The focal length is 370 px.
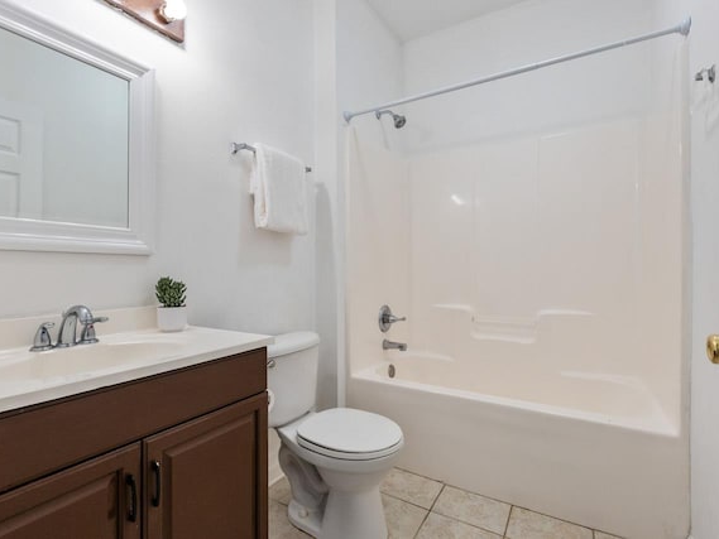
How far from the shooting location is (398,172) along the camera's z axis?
2.62m

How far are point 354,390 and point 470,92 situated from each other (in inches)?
81.5

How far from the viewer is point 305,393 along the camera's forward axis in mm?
1611

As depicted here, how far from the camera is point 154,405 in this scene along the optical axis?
33.2 inches

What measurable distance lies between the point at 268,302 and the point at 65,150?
962 mm

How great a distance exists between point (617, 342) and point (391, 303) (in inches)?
51.2

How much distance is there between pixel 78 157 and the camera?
3.77ft

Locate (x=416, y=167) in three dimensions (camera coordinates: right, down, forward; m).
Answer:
(0.41, -0.74, 2.69)

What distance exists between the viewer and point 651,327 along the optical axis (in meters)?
1.96

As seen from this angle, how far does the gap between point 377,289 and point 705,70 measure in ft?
5.59

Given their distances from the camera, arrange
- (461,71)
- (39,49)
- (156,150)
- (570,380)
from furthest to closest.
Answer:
(461,71), (570,380), (156,150), (39,49)

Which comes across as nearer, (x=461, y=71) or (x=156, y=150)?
(x=156, y=150)

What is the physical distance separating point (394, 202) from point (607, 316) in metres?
1.44

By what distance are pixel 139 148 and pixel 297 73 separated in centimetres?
104

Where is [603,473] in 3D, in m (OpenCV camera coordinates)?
(0.95, 0.80, 1.45)

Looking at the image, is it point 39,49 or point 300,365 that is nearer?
point 39,49

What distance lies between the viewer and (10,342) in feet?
3.20

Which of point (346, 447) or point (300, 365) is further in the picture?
point (300, 365)

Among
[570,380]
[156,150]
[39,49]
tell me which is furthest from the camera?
[570,380]

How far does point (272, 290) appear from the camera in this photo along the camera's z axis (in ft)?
5.97

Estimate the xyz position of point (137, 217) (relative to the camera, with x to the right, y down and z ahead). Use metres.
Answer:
(-0.75, -0.18, 1.26)

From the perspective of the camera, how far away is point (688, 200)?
55.3 inches

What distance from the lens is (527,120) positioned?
2.35 m
